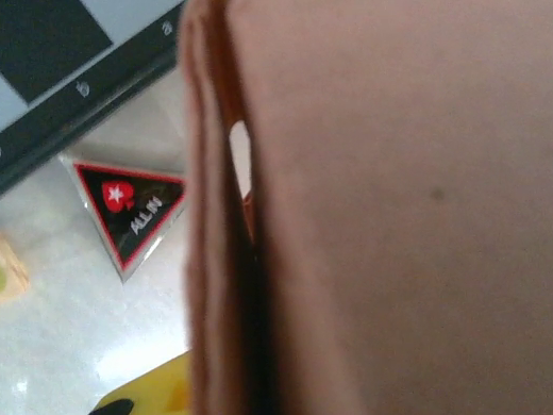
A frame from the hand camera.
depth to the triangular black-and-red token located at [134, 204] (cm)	20.5
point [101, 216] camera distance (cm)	20.1
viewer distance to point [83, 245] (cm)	20.9
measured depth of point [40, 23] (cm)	14.6
